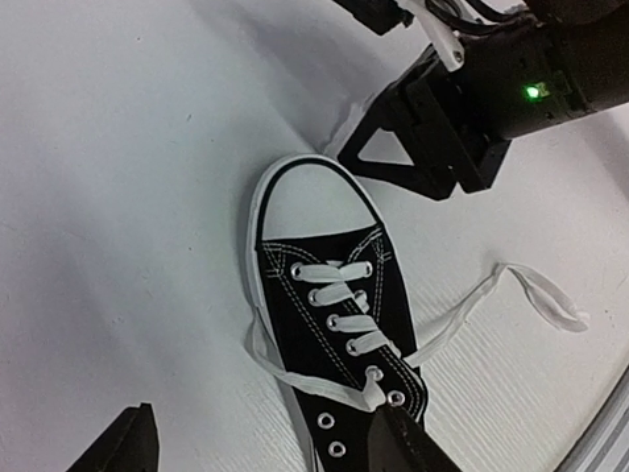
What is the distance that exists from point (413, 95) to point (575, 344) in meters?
0.249

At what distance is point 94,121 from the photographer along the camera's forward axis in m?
0.275

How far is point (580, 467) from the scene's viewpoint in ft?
0.919

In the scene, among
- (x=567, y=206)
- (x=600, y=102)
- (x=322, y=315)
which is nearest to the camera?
(x=600, y=102)

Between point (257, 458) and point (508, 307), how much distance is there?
0.200 m

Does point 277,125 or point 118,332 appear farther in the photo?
point 277,125

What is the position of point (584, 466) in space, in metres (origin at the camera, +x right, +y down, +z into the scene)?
(0.214, 0.182, 0.280)

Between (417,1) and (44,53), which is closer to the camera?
(417,1)

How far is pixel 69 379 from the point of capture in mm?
232

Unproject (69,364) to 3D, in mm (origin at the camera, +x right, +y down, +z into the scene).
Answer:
(-144, 80, 234)

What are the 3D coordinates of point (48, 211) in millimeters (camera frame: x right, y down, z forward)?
(-170, -13, 253)

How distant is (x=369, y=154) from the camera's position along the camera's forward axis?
28.3 centimetres

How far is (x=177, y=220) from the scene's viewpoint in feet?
0.891

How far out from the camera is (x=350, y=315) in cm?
23.2

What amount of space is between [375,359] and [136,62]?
10.15 inches

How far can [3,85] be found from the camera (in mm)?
265

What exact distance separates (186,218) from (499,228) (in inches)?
8.88

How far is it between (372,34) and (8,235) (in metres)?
0.315

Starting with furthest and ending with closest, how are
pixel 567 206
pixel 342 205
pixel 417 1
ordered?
pixel 567 206 > pixel 342 205 > pixel 417 1

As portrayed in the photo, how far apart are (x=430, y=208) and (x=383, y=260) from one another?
0.075 m

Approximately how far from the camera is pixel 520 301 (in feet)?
1.022

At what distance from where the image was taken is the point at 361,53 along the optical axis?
1.104ft

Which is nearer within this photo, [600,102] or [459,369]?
[600,102]
